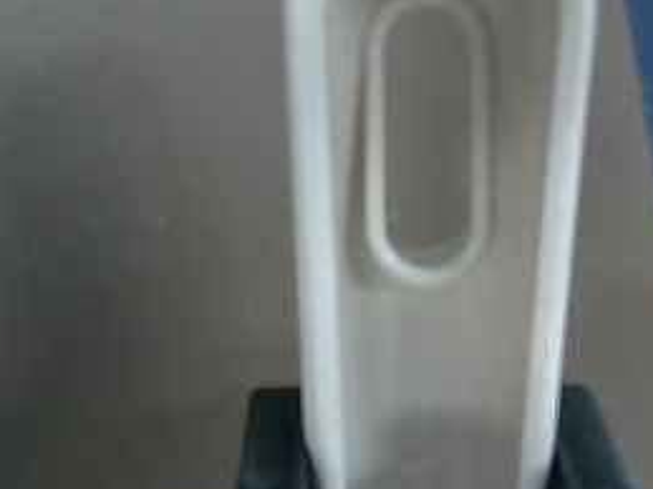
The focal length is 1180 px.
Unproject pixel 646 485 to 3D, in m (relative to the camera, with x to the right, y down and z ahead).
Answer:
(0.059, 0.044, 0.220)

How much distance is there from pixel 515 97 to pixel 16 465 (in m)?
0.120

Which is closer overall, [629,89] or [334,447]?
[334,447]

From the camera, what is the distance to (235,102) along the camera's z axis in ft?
0.653

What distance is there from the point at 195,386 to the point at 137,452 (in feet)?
0.054

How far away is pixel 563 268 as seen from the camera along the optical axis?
141 millimetres

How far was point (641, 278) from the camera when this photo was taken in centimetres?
21.0

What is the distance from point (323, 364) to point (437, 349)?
0.086ft

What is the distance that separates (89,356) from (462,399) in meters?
0.079

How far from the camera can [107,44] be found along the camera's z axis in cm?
19.6

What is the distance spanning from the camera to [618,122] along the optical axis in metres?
0.202

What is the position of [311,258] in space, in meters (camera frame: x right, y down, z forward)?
(-0.002, 0.002, 0.134)

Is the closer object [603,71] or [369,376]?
[369,376]

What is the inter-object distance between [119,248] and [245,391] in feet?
0.112

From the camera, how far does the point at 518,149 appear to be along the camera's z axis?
0.148m

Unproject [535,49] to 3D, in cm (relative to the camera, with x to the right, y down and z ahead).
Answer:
(2.6, -2.4, 14.3)

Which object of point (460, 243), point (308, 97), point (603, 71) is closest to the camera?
point (308, 97)

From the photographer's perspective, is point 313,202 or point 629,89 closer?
point 313,202

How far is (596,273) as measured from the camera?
0.686 feet

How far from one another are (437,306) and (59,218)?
0.078 m

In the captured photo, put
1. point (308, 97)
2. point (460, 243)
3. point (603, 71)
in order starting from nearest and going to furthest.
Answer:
point (308, 97)
point (460, 243)
point (603, 71)

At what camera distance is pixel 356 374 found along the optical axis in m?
0.156

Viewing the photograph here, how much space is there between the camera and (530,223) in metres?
0.144
